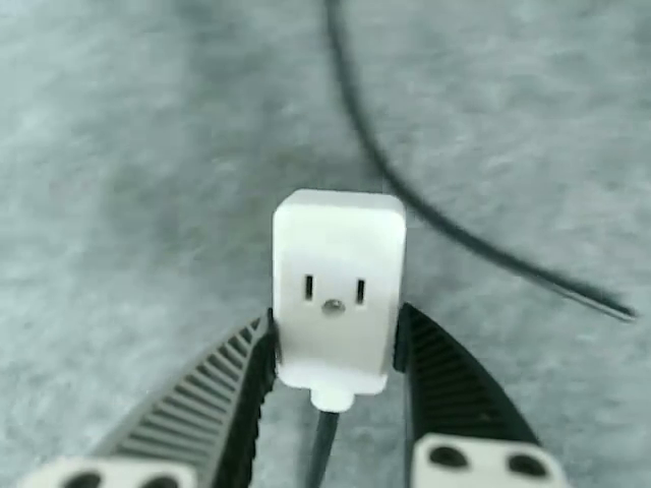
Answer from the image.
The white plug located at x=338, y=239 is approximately 3 cm in width.
